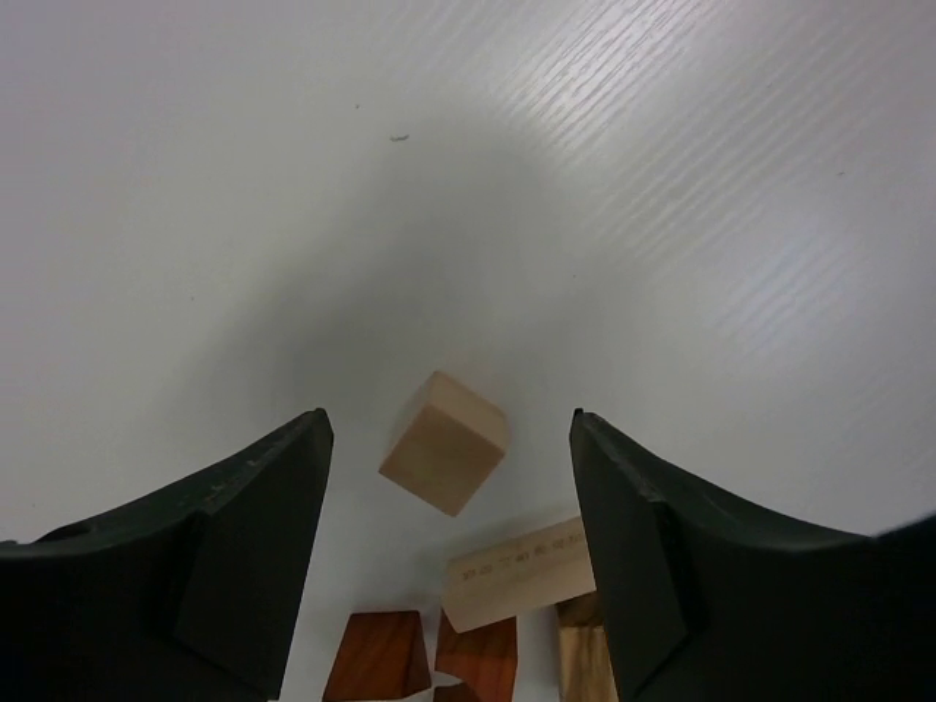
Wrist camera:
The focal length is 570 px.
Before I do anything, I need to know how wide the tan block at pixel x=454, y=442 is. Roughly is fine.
About 0.03 m
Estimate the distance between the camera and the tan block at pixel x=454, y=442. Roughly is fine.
About 0.18 m
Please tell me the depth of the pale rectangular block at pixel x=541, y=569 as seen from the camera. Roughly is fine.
About 0.20 m
